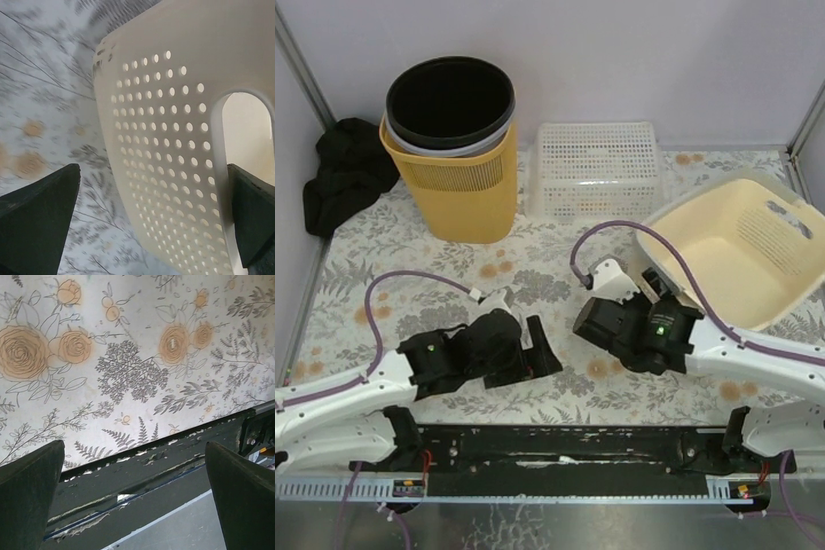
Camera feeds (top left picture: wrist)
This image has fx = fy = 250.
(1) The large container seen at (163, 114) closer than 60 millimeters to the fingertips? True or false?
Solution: true
